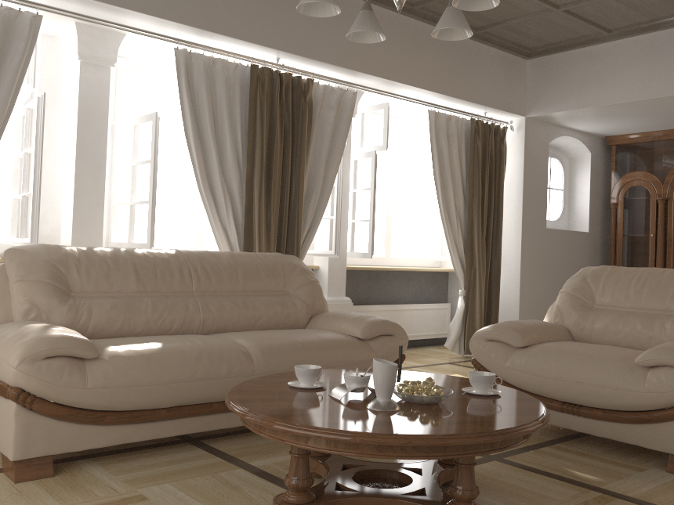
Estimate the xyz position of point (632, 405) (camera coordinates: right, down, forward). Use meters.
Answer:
(1.34, 0.70, 3.15)

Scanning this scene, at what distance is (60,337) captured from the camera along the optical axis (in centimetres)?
276

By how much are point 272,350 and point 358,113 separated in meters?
3.35

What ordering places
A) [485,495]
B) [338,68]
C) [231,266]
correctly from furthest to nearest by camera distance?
[338,68]
[231,266]
[485,495]

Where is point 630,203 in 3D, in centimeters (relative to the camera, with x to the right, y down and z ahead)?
(312, -52, 732)

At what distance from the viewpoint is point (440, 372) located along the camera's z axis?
18.1 ft

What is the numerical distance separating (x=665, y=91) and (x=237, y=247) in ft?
12.1

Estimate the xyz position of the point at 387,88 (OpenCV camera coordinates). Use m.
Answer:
(0.42, -1.37, 5.77)

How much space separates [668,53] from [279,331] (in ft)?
13.5

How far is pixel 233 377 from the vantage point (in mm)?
3194

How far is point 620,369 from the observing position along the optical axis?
3225 millimetres

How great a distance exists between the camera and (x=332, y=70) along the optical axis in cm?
525

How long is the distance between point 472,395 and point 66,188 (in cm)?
315

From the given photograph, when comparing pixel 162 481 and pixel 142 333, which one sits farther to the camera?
pixel 142 333

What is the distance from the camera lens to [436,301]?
23.7 feet

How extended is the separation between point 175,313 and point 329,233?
7.87 feet

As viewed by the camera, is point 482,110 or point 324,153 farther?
point 482,110

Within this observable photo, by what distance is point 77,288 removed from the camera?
337 centimetres

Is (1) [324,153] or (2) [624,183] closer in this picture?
(1) [324,153]

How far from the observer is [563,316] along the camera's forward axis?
13.3 ft

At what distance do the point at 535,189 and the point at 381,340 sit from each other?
11.8 ft

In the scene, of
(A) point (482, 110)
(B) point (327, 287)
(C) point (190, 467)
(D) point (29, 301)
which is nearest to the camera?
(C) point (190, 467)

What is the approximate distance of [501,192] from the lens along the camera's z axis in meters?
6.56
